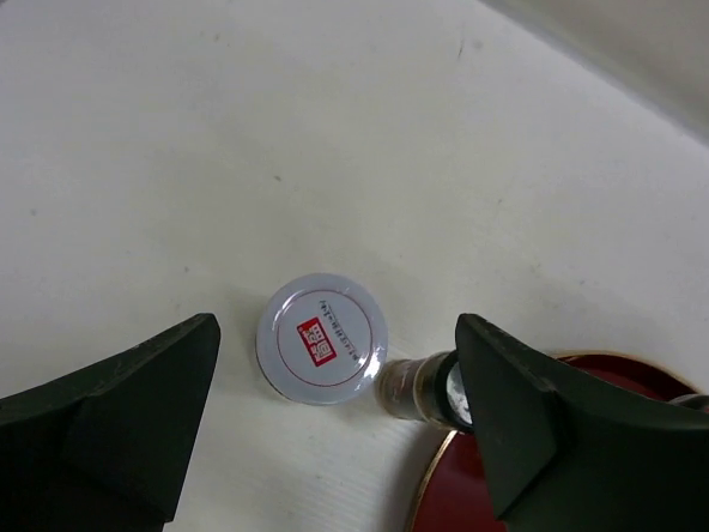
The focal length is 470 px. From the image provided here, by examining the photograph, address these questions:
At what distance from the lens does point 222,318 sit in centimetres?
29.8

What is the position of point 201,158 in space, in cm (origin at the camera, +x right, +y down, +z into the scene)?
(-10.6, -7.4, 32.2)

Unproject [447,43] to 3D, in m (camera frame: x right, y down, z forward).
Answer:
(0.080, -0.190, 0.401)

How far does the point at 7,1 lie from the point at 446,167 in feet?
1.083

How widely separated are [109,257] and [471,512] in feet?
0.935

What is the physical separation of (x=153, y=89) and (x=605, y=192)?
370mm

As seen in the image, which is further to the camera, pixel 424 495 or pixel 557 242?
pixel 557 242

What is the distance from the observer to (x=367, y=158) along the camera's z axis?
0.353 meters

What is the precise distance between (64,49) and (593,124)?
427 mm

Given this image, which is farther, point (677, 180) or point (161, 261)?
point (677, 180)

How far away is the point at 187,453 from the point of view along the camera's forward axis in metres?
0.122

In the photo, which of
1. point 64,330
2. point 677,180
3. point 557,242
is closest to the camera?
point 64,330

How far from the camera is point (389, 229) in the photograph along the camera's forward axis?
34.3cm

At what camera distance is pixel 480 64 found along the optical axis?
1.327 ft

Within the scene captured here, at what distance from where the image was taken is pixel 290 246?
0.321 meters

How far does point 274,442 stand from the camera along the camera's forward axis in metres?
0.287

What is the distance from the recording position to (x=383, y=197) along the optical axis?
348 millimetres

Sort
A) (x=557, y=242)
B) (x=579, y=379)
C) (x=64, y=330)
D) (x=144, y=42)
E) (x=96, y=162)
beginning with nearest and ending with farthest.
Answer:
(x=579, y=379), (x=64, y=330), (x=96, y=162), (x=144, y=42), (x=557, y=242)

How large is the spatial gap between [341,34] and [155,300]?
0.253m

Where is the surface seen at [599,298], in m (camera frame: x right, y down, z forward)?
(0.196, 0.026, 0.373)

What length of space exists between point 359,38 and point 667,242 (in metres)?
0.316

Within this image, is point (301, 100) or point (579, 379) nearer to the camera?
point (579, 379)

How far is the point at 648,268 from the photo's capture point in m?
0.393
